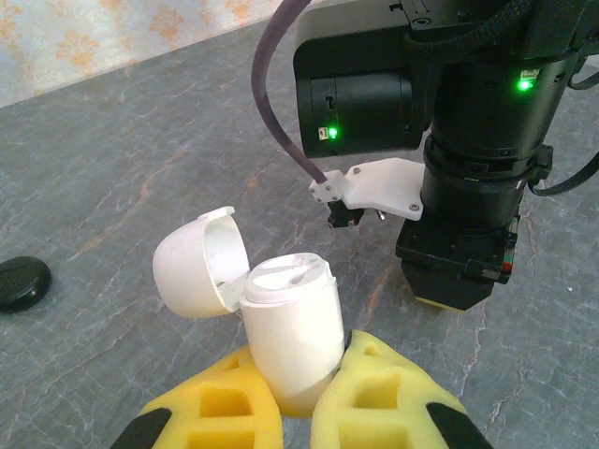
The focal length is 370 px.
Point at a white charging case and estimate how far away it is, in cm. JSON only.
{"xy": [291, 327], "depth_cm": 6.9}
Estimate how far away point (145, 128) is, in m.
0.459
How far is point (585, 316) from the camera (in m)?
0.293
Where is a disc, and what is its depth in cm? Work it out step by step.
Location: (23, 283)
Edge pixels: (25, 256), (25, 309)
Size in the image = 309 - 256 = 53 px
True size ≈ 4.5 cm
Depth = focal length * true size / size in the image = 370 * 4.5 / 53 = 31.4 cm
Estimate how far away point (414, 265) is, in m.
0.249
